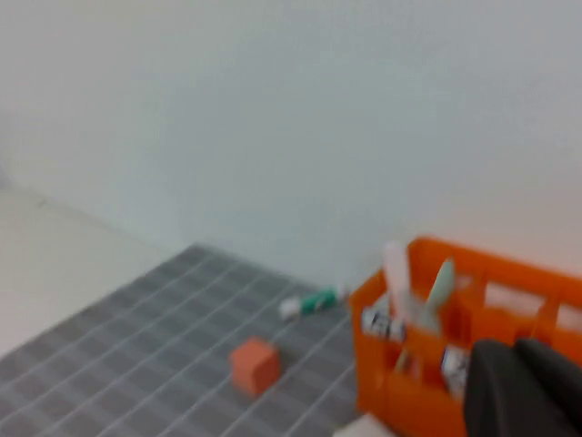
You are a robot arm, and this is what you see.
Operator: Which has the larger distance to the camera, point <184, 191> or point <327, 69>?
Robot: point <184, 191>
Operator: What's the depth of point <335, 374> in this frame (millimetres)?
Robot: 582
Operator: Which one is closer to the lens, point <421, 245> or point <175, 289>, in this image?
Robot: point <421, 245>
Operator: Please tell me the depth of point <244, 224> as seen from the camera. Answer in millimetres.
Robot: 765
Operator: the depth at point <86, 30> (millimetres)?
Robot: 778
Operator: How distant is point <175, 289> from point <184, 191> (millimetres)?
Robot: 149
